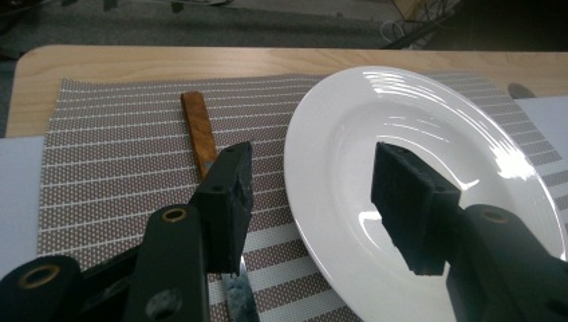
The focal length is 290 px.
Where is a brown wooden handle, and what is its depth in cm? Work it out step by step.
Position in the image: (200, 130)
Opposite edges: (191, 137), (212, 132)
Size in the image = sqrt((212 - 191)^2 + (137 - 132)^2) = 22 px
Physical size ≈ 1.4 cm
Distance from the camera = focal length * physical size / size in the image = 290 * 1.4 / 22 = 18.5 cm
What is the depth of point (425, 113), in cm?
24.2
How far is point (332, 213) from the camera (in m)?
0.175
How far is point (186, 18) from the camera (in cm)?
126.4
